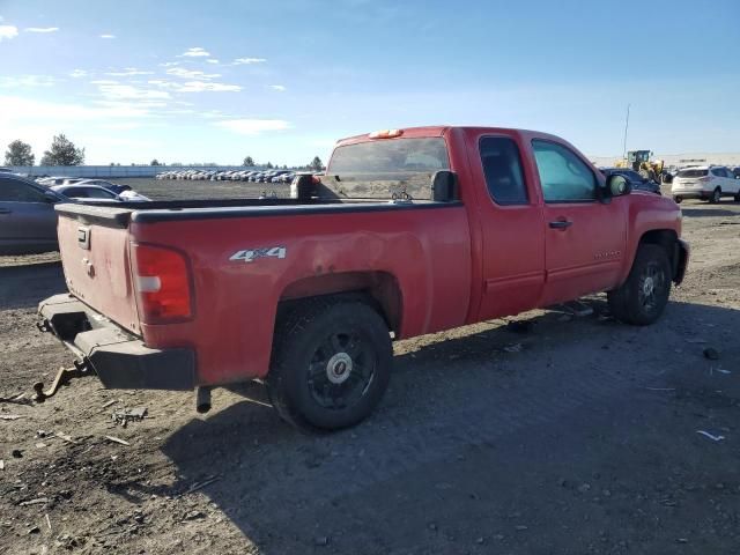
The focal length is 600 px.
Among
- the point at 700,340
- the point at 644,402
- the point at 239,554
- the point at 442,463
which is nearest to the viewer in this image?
the point at 239,554

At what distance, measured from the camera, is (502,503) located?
318 centimetres

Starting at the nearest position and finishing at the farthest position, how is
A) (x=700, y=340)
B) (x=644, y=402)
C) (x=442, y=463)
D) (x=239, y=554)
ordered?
(x=239, y=554), (x=442, y=463), (x=644, y=402), (x=700, y=340)

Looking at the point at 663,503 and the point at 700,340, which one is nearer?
the point at 663,503

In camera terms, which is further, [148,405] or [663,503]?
[148,405]

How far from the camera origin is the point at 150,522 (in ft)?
9.93

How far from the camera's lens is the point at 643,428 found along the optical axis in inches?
160

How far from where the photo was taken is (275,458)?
12.0 ft

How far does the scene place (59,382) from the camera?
3.82m

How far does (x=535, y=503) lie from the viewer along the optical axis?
10.4 ft

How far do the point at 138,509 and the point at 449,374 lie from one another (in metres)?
2.77

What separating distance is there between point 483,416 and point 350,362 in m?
1.07

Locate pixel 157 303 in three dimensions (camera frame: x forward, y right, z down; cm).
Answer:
(312, -111, 14)

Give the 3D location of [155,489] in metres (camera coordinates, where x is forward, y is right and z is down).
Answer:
(3.33, -1.20, 1.19)

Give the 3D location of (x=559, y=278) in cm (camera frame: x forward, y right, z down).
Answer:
(537, 170, 1)

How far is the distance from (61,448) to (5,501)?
0.61m

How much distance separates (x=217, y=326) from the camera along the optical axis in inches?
129

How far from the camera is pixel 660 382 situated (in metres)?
4.94

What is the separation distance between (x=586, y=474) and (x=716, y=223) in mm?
17603

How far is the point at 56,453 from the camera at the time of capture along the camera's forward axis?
3730 millimetres

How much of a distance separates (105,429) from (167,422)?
0.40 m

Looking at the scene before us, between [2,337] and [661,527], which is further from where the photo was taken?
[2,337]

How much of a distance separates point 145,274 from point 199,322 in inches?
14.8
